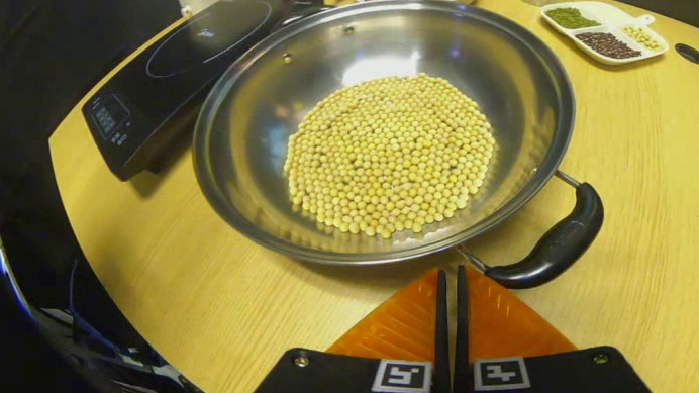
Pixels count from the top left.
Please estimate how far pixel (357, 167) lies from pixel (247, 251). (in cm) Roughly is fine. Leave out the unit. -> 11
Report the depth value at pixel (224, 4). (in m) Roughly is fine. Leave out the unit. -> 0.42
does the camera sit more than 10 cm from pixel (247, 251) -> Yes
